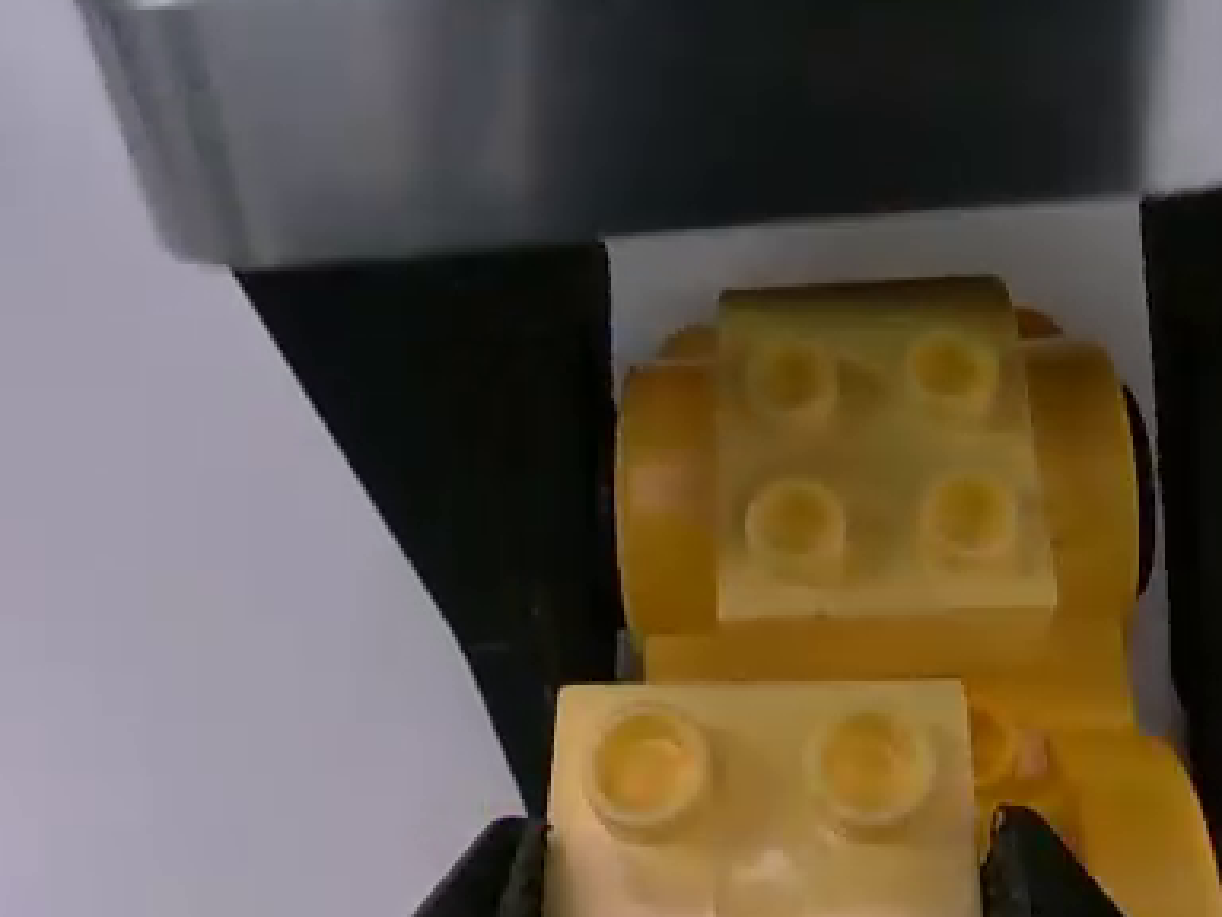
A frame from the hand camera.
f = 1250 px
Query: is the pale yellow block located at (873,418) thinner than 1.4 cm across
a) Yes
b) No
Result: b
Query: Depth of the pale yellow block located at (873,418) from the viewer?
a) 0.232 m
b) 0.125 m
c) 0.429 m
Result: b
